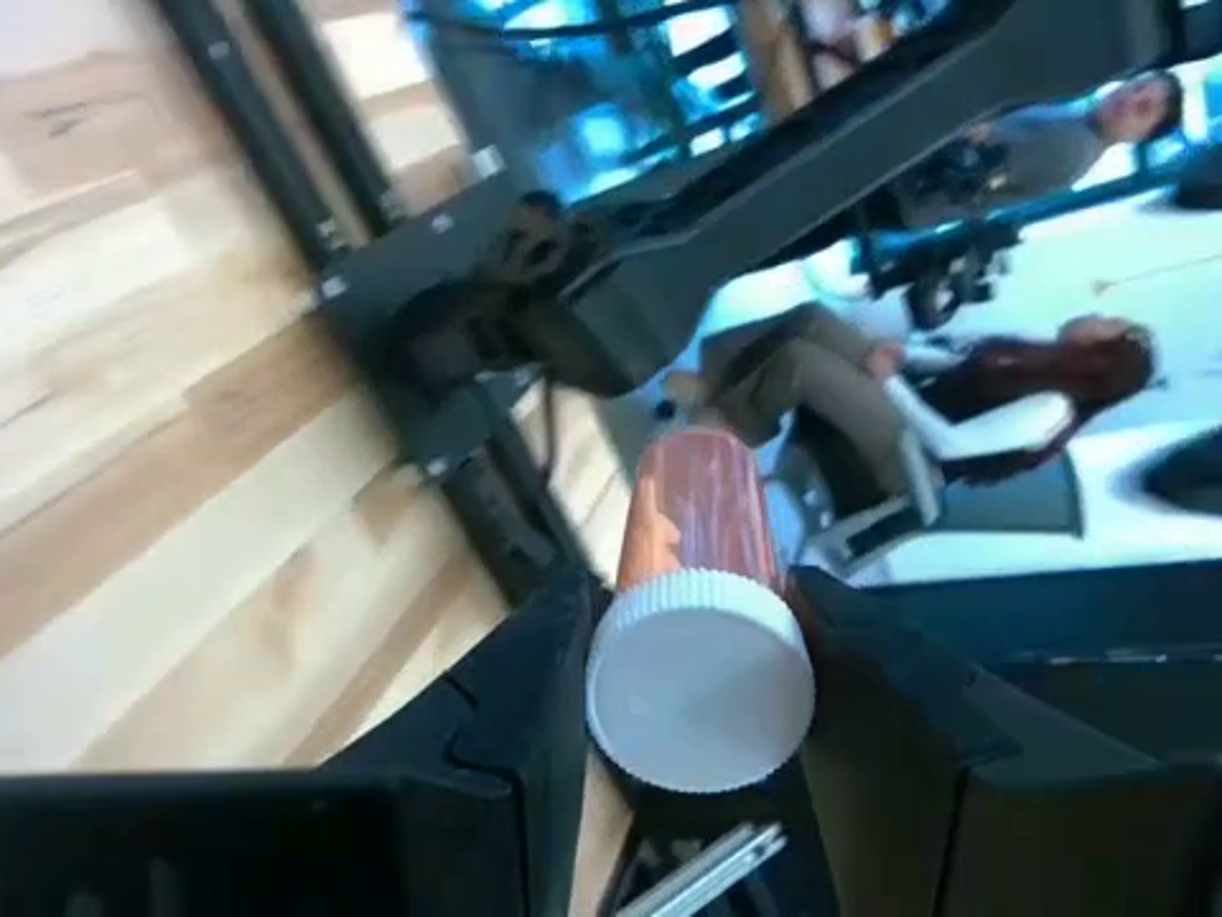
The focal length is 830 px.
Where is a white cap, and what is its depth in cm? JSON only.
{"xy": [701, 683], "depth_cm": 8.8}
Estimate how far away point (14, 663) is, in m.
0.278
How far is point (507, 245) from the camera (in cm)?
39.9
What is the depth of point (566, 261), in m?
0.371
